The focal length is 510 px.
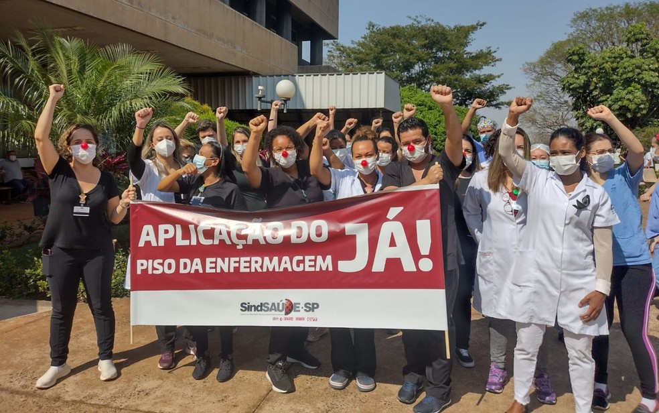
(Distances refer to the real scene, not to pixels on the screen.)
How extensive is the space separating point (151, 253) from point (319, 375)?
5.19 ft

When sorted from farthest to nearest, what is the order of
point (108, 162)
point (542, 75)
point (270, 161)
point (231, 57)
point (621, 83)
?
point (542, 75) → point (621, 83) → point (231, 57) → point (108, 162) → point (270, 161)

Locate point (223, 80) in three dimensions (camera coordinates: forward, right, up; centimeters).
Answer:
(1916, -399, 475)

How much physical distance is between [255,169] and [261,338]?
182 cm

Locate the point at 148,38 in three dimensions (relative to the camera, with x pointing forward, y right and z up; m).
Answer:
(12.90, -4.58, 4.25)

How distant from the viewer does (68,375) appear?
3.91m

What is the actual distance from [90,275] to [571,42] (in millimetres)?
37726

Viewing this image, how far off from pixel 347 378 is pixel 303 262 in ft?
3.06

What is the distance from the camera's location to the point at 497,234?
3438 millimetres

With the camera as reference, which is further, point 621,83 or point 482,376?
point 621,83

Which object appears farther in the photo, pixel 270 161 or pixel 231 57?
pixel 231 57

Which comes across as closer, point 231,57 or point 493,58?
point 231,57

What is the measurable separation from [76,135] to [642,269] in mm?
4020

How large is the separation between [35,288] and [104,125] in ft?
7.76

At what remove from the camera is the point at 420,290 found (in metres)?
3.40

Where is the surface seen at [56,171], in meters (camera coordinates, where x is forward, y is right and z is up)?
(3.73, -2.00, 0.26)

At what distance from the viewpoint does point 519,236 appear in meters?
3.35

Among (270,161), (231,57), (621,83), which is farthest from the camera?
(621,83)

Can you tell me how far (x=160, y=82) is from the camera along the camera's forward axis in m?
7.76

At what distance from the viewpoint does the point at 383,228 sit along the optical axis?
349cm

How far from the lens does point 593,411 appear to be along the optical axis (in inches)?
132

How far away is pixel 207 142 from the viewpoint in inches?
162

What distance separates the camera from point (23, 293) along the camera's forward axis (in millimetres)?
6156
